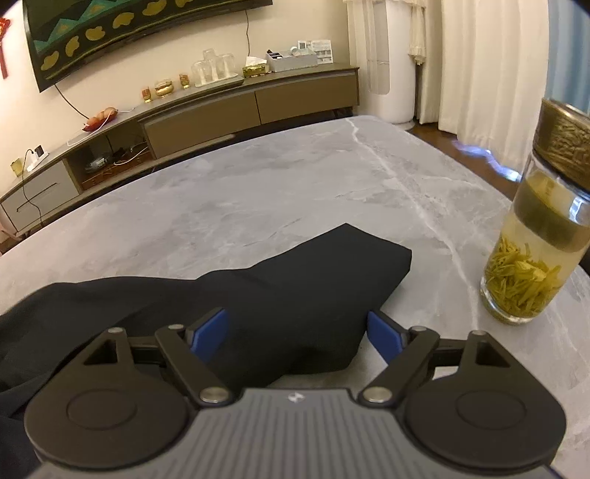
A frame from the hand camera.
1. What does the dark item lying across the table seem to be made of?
It seems to be made of black fabric.
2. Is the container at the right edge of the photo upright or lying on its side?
It is standing upright on the table.
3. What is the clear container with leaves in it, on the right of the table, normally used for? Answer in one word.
Drinking
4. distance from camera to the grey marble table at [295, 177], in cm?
34.7cm
